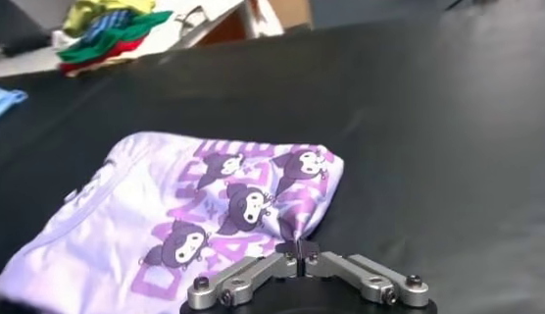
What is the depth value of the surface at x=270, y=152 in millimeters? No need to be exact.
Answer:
304 millimetres
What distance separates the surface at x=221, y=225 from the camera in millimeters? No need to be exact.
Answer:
262 millimetres
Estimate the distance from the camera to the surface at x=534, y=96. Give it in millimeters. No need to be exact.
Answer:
284 millimetres
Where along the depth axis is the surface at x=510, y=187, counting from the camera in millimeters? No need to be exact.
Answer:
225 millimetres
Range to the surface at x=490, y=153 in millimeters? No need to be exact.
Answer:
253 millimetres
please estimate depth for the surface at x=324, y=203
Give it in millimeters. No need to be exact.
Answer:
254 millimetres
